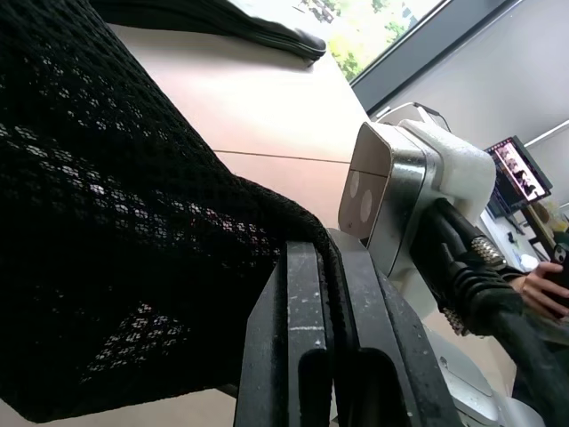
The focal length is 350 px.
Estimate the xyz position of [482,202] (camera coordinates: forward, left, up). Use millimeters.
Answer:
(115, -65, 4)

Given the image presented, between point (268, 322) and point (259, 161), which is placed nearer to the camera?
point (268, 322)

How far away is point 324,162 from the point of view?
0.450 m

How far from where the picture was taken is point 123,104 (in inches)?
3.63

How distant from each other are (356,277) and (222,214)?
0.129ft

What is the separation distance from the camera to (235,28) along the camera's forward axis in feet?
1.393

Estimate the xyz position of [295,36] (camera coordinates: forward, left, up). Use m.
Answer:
(0.516, -0.016, 0.265)

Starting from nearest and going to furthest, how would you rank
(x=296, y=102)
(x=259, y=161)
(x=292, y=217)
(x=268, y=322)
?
(x=268, y=322) → (x=292, y=217) → (x=259, y=161) → (x=296, y=102)

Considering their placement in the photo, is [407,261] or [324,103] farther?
[324,103]

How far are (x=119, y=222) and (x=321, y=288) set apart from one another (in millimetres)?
62

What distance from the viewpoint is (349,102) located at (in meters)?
0.647

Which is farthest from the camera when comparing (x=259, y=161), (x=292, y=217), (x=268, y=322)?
(x=259, y=161)

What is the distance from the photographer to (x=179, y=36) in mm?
360

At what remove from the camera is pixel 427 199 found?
0.366ft

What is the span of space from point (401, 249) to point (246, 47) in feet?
1.380

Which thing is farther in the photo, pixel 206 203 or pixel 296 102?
pixel 296 102

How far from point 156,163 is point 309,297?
0.177 feet

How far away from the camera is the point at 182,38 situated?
0.362 meters

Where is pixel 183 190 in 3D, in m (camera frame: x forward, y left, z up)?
(0.095, 0.027, 0.007)

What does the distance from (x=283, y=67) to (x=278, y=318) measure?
1.649ft

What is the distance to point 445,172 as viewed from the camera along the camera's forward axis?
11.2 centimetres

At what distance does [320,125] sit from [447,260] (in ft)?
1.395

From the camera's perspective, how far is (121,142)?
0.091 meters
